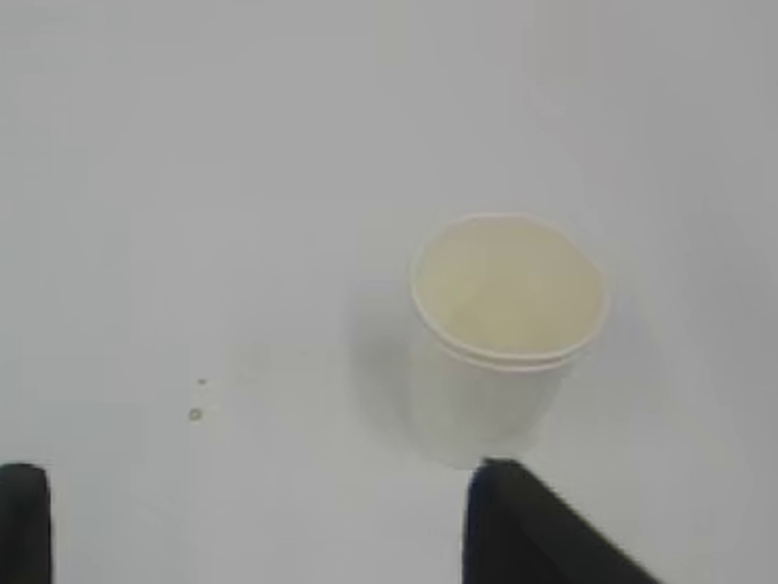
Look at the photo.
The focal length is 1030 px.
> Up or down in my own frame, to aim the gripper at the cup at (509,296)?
Down.
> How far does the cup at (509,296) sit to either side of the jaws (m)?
Right: 0.107 m.
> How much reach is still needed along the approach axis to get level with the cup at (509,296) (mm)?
296 mm.
